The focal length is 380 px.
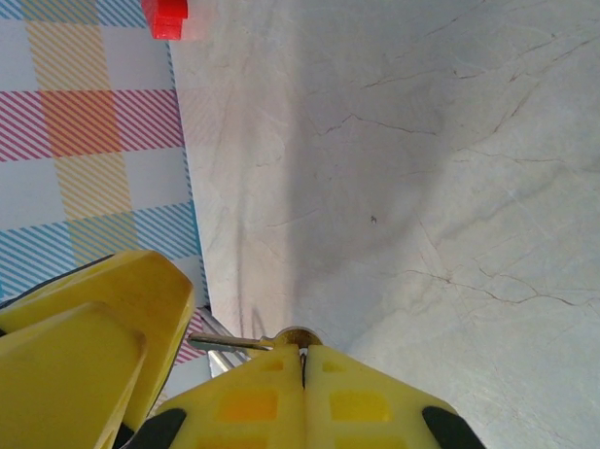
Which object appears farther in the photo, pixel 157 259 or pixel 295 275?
pixel 295 275

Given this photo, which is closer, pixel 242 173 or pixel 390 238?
pixel 390 238

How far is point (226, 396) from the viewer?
0.229 ft

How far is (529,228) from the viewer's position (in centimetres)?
14.0

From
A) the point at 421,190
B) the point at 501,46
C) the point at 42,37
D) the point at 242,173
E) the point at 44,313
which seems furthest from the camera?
the point at 42,37

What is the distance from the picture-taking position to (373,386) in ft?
0.233

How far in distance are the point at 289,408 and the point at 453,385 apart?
152mm

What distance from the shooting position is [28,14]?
1.584 feet

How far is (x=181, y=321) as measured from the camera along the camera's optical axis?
0.120m

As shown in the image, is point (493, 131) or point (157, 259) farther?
point (493, 131)

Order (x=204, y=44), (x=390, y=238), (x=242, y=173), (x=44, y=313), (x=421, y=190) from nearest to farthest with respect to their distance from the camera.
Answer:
(x=44, y=313)
(x=421, y=190)
(x=390, y=238)
(x=242, y=173)
(x=204, y=44)

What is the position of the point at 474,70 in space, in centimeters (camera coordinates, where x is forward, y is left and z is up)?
(14.7, -6.7, 6.0)

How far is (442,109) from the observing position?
16.3cm

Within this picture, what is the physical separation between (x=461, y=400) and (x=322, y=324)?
0.120 metres

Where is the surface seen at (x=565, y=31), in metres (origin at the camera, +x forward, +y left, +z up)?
(0.119, -0.083, 0.061)

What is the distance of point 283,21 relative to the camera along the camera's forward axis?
0.256 metres

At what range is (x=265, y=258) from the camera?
355mm

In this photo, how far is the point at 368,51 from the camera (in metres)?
0.195

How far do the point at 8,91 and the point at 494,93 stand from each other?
570mm

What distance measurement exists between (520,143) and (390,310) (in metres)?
0.115

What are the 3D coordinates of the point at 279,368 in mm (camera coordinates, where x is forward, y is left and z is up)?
(80, 4, -30)

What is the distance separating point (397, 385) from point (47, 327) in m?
0.067

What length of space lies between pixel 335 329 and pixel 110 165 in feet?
1.422
